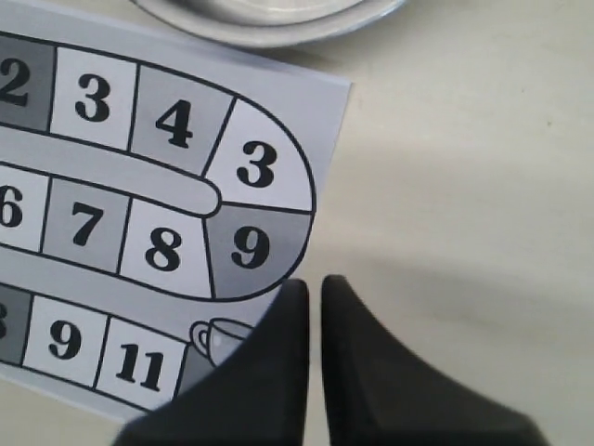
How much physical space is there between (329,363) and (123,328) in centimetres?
18.8

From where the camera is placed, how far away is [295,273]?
22.8 centimetres

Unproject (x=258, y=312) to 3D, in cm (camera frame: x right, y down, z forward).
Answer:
(-1.9, 5.5, 23.5)

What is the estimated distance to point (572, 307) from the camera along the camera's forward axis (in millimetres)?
207

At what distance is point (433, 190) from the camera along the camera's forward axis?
21.0cm

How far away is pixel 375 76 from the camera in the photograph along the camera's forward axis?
20.6 centimetres

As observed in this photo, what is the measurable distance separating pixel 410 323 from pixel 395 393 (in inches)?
6.53

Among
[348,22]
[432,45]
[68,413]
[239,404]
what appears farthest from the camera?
[68,413]

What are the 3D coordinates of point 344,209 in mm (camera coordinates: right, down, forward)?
(23, 2, 218)

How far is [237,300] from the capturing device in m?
0.236

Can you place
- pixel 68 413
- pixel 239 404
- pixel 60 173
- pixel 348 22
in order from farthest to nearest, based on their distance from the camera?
pixel 68 413
pixel 60 173
pixel 348 22
pixel 239 404

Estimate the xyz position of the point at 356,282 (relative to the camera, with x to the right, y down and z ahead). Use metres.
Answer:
(0.030, 0.038, 0.223)

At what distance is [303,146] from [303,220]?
0.118ft

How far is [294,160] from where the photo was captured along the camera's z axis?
8.61 inches

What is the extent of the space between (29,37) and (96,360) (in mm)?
174

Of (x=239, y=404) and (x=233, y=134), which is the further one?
(x=233, y=134)

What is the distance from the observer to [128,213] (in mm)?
239

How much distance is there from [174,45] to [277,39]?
0.074 m

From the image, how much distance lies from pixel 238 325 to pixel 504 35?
183 millimetres

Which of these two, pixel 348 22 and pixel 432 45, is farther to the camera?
pixel 432 45

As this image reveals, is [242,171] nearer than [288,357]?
No

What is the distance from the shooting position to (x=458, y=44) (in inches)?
7.79

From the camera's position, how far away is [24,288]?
0.257m
